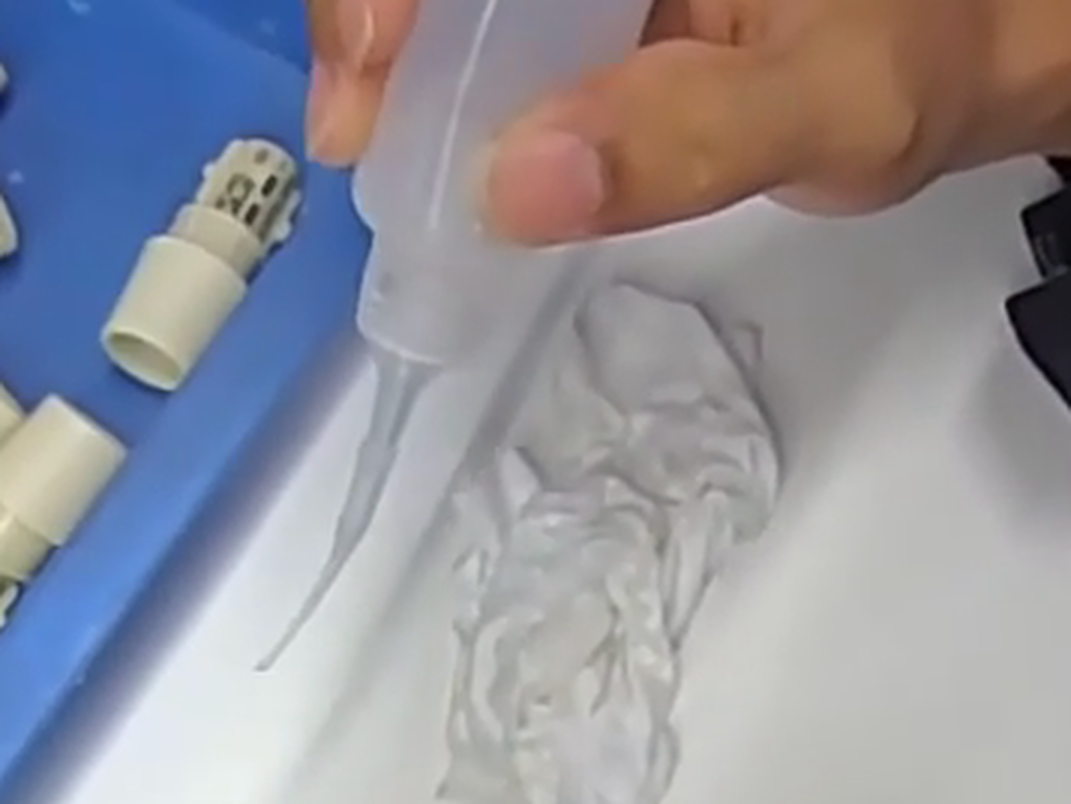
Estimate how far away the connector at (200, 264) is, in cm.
35.6
